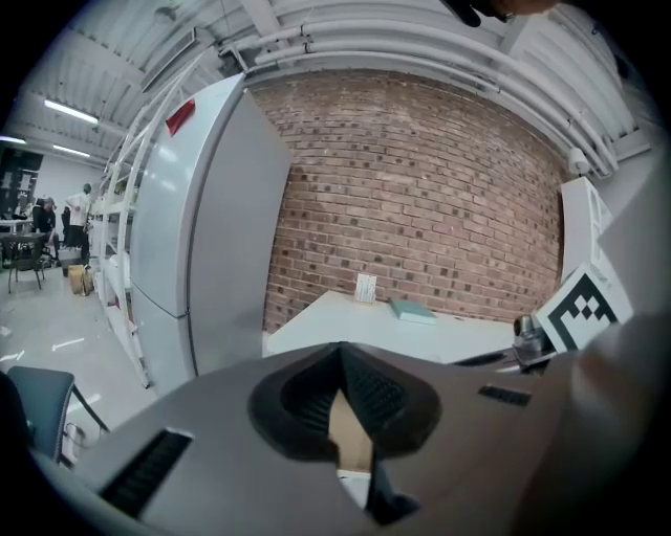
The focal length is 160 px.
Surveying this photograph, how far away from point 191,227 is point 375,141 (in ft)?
3.344

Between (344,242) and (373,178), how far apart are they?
40.4cm

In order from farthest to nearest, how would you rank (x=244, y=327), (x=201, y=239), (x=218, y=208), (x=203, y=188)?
(x=244, y=327), (x=218, y=208), (x=201, y=239), (x=203, y=188)

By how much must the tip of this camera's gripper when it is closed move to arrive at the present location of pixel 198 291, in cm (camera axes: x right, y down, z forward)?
(-46.7, 2.7, 31.4)

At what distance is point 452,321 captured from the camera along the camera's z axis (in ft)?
2.123

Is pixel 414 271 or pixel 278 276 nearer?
pixel 414 271

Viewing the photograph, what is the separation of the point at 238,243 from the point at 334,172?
65.7 cm

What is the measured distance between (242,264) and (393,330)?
0.654 metres

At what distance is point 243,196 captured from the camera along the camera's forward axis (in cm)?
54.2

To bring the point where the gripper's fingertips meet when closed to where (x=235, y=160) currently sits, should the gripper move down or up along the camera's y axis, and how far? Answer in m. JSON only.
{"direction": "up", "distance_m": 0.434}

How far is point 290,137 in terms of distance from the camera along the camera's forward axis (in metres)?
0.869

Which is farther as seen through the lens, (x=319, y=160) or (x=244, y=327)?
(x=319, y=160)

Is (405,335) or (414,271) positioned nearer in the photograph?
(405,335)

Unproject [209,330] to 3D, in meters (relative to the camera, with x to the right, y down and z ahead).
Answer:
(-0.482, 0.238, 0.477)

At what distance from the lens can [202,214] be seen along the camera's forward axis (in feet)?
1.274

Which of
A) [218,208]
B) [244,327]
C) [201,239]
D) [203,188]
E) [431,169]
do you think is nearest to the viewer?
[203,188]

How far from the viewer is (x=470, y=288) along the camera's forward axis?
0.756 metres

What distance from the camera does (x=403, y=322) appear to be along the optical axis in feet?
1.839

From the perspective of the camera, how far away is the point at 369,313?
612 millimetres

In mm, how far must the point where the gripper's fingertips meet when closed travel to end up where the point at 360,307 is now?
589

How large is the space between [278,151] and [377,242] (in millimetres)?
699

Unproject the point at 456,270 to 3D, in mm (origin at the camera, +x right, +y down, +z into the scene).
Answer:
(671, 18, 767)

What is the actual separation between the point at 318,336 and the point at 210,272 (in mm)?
432

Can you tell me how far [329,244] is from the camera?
0.869m

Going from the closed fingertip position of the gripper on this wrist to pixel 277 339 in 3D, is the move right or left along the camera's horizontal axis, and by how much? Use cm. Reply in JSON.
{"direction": "left", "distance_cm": 13.9}

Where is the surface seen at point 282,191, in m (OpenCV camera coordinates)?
(-0.303, -0.425, 0.803)

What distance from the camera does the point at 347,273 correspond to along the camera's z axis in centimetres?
86.1
